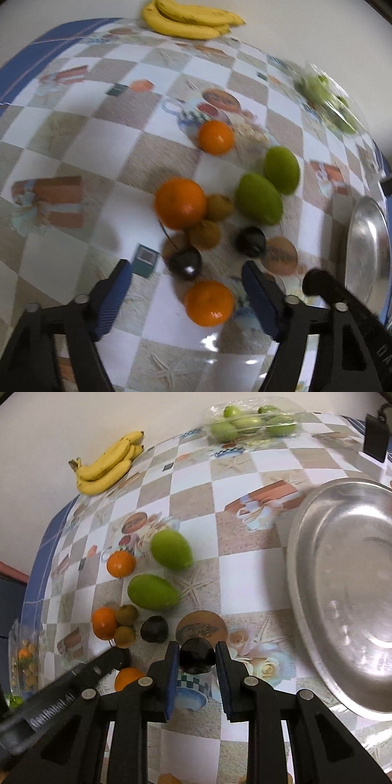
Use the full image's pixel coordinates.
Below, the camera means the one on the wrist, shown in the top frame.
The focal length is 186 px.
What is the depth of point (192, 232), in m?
0.14
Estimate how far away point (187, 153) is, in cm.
17.9
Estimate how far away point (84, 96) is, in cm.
17.5
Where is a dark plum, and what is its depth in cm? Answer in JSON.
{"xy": [186, 265], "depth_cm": 13.6}
